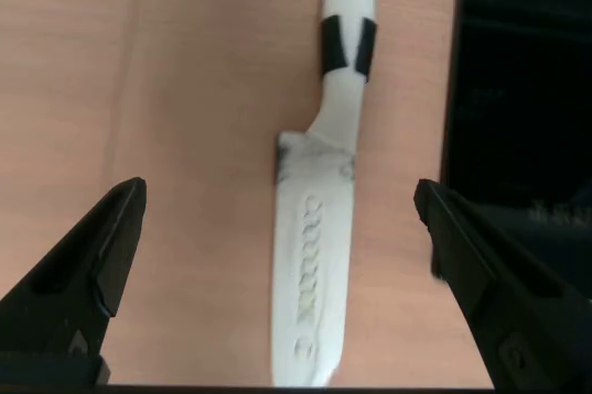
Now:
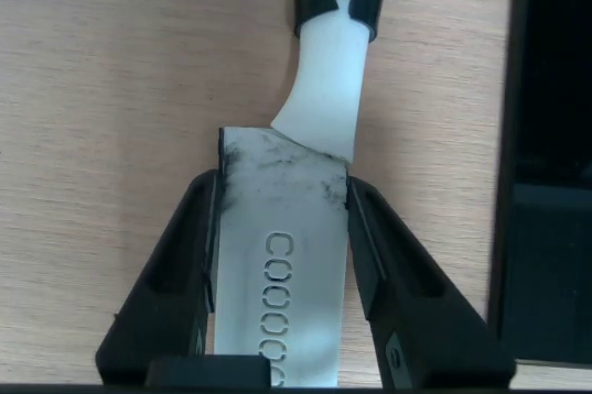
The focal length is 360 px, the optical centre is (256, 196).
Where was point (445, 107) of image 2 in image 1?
[409, 125]
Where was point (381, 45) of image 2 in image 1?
[371, 87]
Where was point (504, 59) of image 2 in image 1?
[445, 98]
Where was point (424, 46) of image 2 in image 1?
[396, 88]
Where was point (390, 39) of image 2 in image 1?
[376, 83]
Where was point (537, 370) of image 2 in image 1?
hidden
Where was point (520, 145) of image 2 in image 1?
[455, 149]
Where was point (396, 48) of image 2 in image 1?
[379, 89]
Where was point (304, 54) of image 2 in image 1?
[324, 91]
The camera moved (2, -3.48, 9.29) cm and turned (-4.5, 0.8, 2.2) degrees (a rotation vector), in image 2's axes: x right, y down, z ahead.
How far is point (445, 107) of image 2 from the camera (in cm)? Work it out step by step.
Same point in image 1: (409, 125)
Lens distortion: small
With the camera's turn undone = (409, 125) rotated by (4.5, -0.8, -2.2) degrees = (403, 90)
Parallax in x = 403 - 445 = -42 px
Pixels from centre = 403 - 256 = 147 px
Depth = (focal length * move right - pixels from centre * move ahead) / parallax = (360 * 2 - 147 * 9.29) / (-42) = (720 - 1365.63) / (-42) = -645.63 / (-42) = 15.4 cm
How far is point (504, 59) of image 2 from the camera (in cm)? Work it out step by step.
Same point in image 1: (445, 98)
Lens distortion: small
With the camera's turn undone = (445, 98) rotated by (4.5, -0.8, -2.2) degrees = (439, 60)
Parallax in x = 439 - 504 = -65 px
Pixels from centre = 439 - 256 = 183 px
Depth = (focal length * move right - pixels from centre * move ahead) / parallax = (360 * 2 - 183 * 9.29) / (-65) = (720 - 1700.07) / (-65) = -980.07 / (-65) = 15.1 cm
